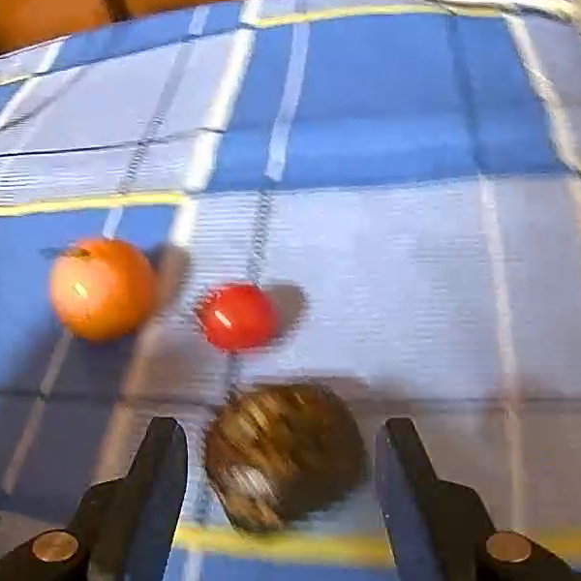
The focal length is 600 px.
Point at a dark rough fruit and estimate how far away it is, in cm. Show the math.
Pixel: (284, 456)
Edges: (208, 484), (354, 419)
Size in pixels = √((354 − 208)² + (484 − 419)²) = 160 px
Physical size ≈ 4.5 cm
Depth = focal length × physical size / size in pixels = 600 × 4.5 / 160 = 16.9 cm
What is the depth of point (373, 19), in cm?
34.2
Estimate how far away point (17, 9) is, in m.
0.456
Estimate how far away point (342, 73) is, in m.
0.312
